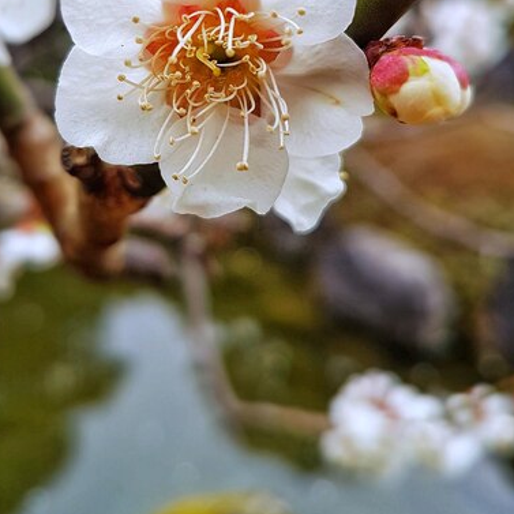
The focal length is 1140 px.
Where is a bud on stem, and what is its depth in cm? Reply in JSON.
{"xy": [416, 81], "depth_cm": 8.1}
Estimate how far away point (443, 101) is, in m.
0.083
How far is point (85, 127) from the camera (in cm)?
9.0
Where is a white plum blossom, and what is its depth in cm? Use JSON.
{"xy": [217, 48], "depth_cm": 9.5}
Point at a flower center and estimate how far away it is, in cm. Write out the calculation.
Position in the image: (217, 71)
Opposite edges: (119, 98), (300, 33)
Size in pixels = √((300 - 119)² + (98 - 33)²) = 192 px
Real size ≈ 1.6 cm
Depth = focal length · real size / size in pixels = 1140 · 1.6 / 192 = 9.5 cm
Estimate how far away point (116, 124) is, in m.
0.091
